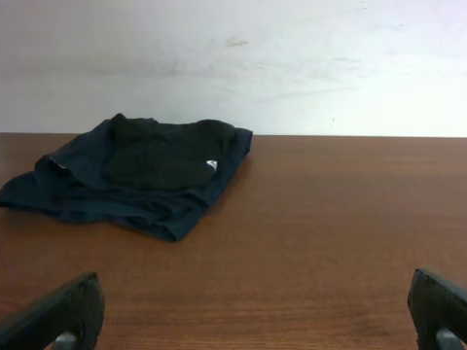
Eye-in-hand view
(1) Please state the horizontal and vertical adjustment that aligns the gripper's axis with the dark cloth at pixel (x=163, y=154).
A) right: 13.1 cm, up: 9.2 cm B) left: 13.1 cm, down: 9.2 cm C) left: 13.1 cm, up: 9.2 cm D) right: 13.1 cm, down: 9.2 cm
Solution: B
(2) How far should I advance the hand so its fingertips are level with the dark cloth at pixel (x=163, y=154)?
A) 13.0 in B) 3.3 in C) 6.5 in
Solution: A
